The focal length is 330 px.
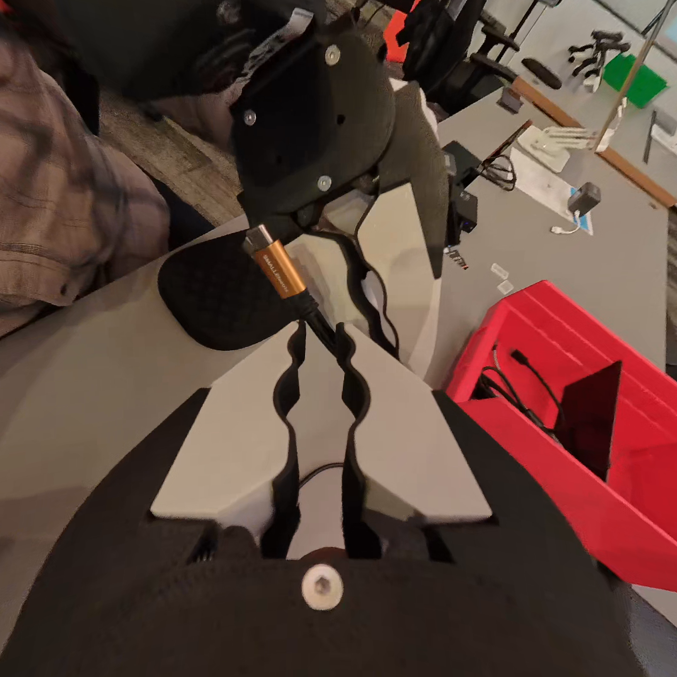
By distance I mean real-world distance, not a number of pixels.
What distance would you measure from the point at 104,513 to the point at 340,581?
46 millimetres

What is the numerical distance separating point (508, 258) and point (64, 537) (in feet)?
2.69

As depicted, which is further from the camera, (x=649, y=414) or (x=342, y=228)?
(x=649, y=414)

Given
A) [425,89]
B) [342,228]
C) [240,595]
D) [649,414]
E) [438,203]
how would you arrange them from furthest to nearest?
[425,89], [649,414], [342,228], [438,203], [240,595]

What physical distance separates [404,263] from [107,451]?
0.852 feet

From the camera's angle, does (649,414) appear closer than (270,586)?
No

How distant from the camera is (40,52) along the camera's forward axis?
470 millimetres

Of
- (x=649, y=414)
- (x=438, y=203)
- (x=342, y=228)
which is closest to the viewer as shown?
(x=438, y=203)

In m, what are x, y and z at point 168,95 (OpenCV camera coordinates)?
(-0.045, -0.064, 0.090)

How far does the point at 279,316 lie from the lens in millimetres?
352

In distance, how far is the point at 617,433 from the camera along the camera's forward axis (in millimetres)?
470

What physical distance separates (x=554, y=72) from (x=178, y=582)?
2221 mm

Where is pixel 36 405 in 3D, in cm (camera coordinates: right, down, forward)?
(-23.4, 5.2, 24.3)

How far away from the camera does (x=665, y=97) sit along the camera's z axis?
359.7cm

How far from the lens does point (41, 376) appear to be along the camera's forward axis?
255mm

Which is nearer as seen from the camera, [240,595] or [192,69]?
[240,595]

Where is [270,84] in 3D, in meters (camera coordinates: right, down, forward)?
(-0.028, -0.102, 0.140)

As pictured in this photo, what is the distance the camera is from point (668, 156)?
5.303ft

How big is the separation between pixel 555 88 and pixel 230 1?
1915 mm

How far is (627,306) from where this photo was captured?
836 mm

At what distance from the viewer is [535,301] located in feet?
1.43

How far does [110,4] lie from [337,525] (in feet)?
1.04

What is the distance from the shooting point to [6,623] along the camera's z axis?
0.18 meters
